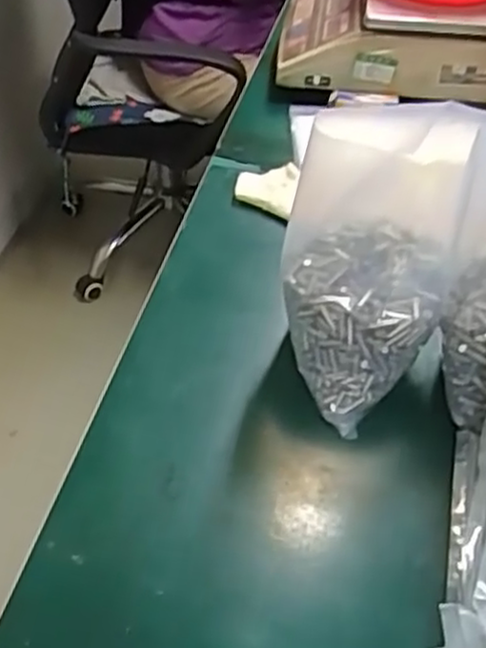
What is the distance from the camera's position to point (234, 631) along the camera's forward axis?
0.452 m

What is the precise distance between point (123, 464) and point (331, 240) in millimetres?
235

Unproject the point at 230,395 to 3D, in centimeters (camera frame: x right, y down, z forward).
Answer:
(-1.1, 5.8, 58.0)

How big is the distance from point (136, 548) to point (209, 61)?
1032 mm

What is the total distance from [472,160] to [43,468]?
1.111 meters

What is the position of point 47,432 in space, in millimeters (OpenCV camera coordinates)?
(-396, 219, 1438)

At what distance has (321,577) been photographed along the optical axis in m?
0.482

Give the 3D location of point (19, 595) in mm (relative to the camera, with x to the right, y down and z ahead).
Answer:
(-144, 175, 456)

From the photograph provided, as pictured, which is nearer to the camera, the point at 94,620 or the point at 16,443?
the point at 94,620

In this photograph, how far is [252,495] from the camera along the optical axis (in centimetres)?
52.4

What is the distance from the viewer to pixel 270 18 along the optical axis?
4.426 ft

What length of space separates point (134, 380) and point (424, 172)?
27.9 cm

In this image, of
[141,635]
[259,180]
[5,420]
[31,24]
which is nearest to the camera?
[141,635]

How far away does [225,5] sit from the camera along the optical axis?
1.342 metres

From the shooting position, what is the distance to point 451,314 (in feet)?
1.779

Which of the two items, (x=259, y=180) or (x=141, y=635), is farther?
(x=259, y=180)

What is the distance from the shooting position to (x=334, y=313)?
53.7 centimetres

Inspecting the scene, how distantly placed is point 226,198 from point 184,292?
127 millimetres

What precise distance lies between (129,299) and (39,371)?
29.2 centimetres

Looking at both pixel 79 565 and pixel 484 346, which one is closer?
pixel 79 565

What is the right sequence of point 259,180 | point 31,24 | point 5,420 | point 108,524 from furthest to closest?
point 5,420
point 31,24
point 259,180
point 108,524

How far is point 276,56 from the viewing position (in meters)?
0.899

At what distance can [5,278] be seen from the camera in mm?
1764
